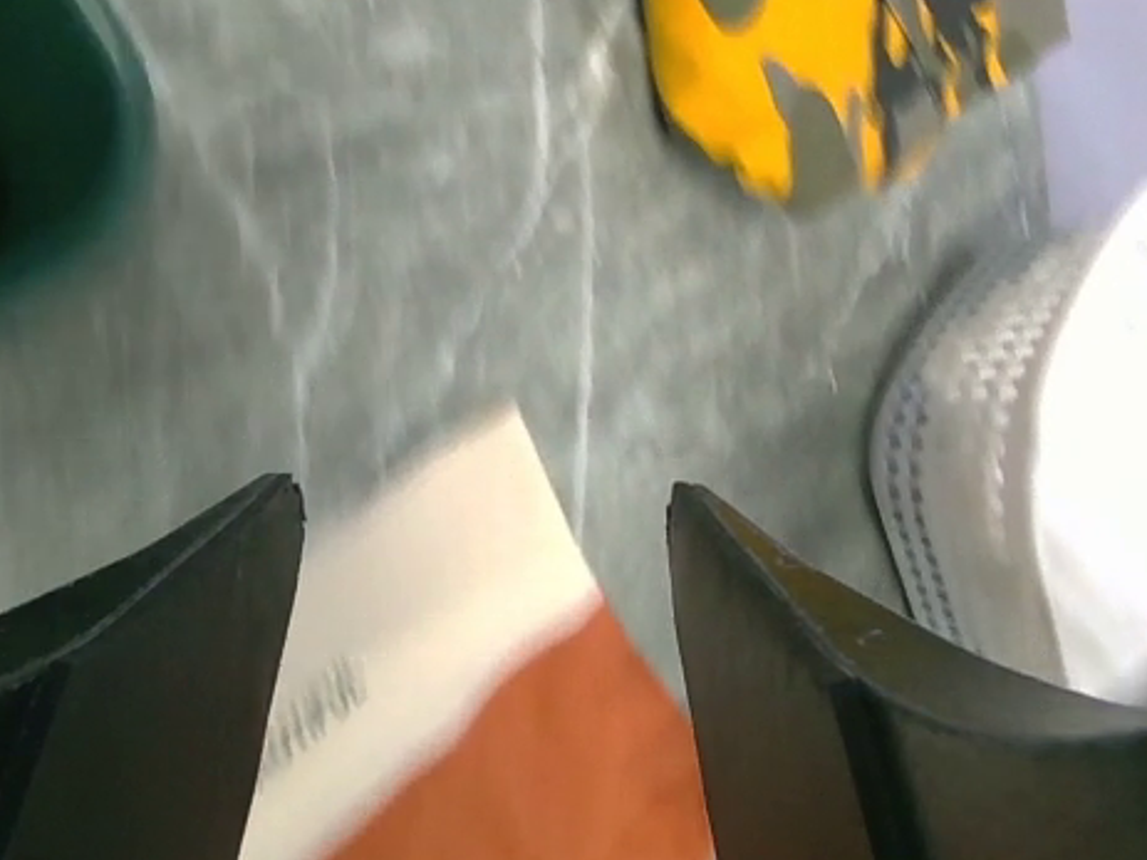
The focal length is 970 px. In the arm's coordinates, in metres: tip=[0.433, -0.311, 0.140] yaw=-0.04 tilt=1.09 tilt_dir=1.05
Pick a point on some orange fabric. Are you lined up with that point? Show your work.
Orange fabric: at (543, 848)
Going straight down, the gripper lands at: (179, 463)
Offset right in the picture: about 0.128 m
Offset up in the picture: about -0.132 m
Picture right, in the arm's axes = (cos(yaw), sin(yaw)) = (cos(-0.04), sin(-0.04)) = (0.999, -0.040)
Picture up, in the arm's axes = (-sin(yaw), cos(yaw)) = (0.040, 0.999)
Move = offset right * picture right + offset up * picture up = 0.128 * (0.999, -0.040) + (-0.132) * (0.040, 0.999) = (0.123, -0.137) m
New position = tip + move = (0.433, -0.311) + (0.123, -0.137) = (0.556, -0.448) m
Length of the move = sqrt(0.123^2 + (-0.137)^2) = 0.184 m
Lined up (within 0.02 m)? 0.184 >= 0.02, so no
